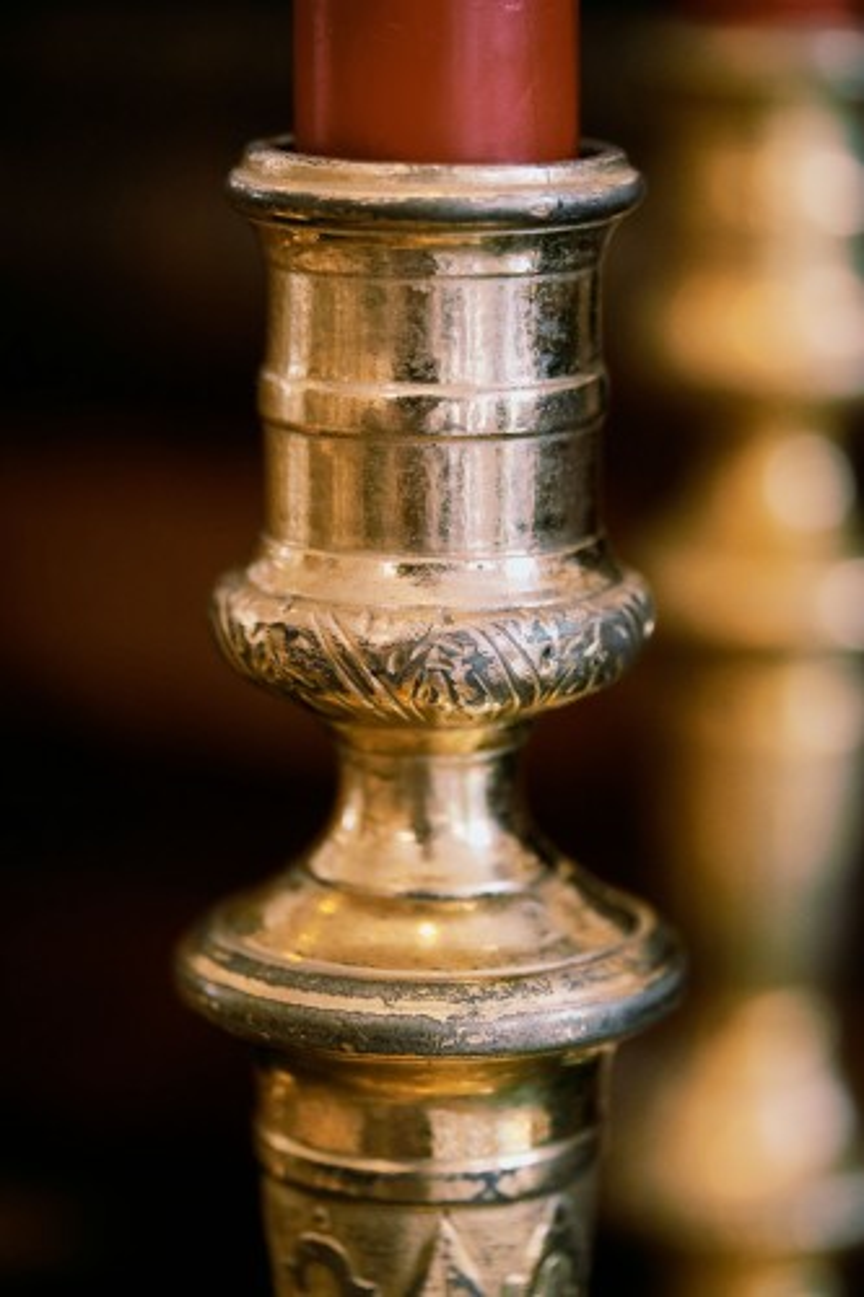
the depth at the candlestick shaft at pixel (426, 714)?
around 352 mm

Depth reading at the candle cup rim at pixel (432, 188)?
around 343 mm

Estimate the camera's range to pixel (491, 714).
around 353 mm

Measure pixel (491, 714) to the candle cup rim at pixel (432, 188), straight line.
around 42 mm

Let me know whether pixel (473, 123) is farther from the camera than 800 mm. Write 1 for yes and 0 for no.
0

So how far is the candlestick shaft at pixel (426, 714) from pixel (525, 465)?
around 21 mm

So how far away from us is pixel (525, 465) in this picture?
around 354 mm

